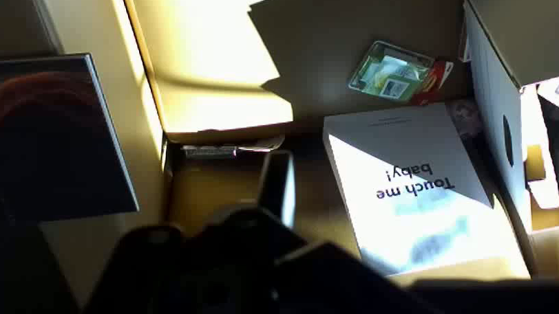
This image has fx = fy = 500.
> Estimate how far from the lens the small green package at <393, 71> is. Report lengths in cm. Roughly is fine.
83 cm
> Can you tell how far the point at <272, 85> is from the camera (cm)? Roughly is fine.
85 cm
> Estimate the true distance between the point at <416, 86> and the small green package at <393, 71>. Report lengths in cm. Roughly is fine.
6 cm
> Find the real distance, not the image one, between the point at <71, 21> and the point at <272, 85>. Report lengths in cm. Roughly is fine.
34 cm
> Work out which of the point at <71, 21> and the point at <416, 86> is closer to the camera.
The point at <71, 21>
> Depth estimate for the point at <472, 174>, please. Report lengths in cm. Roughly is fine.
81 cm
